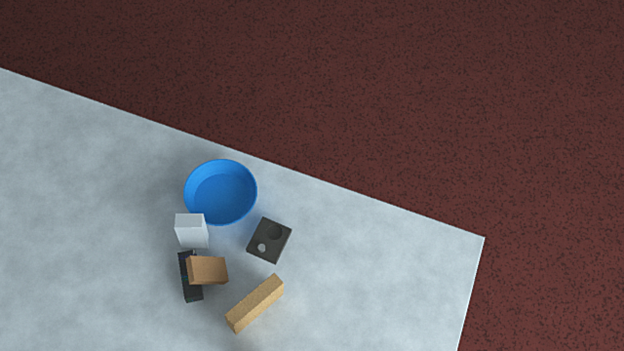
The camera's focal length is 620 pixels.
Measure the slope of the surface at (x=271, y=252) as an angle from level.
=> 0°
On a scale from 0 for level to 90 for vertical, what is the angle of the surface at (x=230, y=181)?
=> 0°
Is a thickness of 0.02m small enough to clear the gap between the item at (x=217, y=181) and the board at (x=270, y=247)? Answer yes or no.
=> Yes
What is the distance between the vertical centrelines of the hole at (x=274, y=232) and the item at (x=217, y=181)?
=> 0.13m
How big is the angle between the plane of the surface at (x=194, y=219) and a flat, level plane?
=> 0°
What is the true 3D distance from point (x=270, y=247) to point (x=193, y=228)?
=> 0.16m
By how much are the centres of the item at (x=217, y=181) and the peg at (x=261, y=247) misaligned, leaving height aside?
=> 0.14m
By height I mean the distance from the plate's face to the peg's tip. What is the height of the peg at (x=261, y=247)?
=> 0.01m
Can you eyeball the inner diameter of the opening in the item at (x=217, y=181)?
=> 0.14m
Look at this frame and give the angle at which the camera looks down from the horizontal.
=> 64°
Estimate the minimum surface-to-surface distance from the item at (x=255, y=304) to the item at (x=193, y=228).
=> 0.14m
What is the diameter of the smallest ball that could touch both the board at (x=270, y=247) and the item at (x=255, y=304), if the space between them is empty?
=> 0.04m
